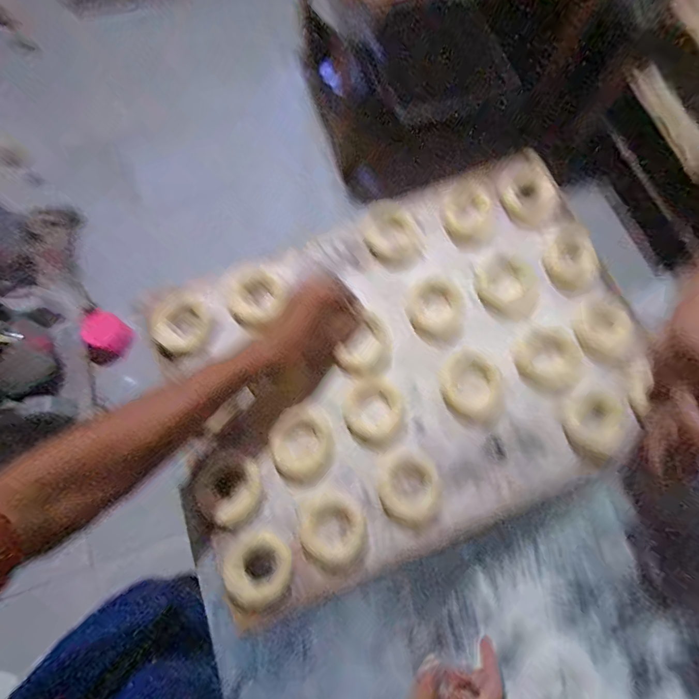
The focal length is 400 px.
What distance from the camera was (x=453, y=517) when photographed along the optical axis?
18.26 inches

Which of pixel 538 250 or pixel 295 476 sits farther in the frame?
pixel 538 250

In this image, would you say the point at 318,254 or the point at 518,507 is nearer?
the point at 518,507

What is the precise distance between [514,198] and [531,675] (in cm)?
58.1

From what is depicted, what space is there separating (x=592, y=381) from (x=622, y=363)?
0.047 m

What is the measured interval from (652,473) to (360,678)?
0.405 m

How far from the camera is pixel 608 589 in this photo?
1.505ft

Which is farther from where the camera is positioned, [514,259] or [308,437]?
[514,259]

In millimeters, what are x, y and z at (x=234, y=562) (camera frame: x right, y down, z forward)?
(-126, 234, 442)

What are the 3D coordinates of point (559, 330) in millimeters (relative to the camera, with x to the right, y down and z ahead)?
(274, -25, 525)

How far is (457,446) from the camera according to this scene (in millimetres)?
475

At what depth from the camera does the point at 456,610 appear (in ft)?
1.461

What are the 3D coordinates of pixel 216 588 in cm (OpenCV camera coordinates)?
(-14.4, 26.0, 43.9)

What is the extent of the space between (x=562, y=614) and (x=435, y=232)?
48.6 cm

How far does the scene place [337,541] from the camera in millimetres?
452

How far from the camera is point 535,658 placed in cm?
43.3

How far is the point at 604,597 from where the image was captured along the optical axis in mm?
456

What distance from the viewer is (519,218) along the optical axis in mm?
570

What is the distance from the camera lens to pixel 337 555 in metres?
0.448

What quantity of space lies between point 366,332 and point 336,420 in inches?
4.49

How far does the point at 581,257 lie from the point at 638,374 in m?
0.170
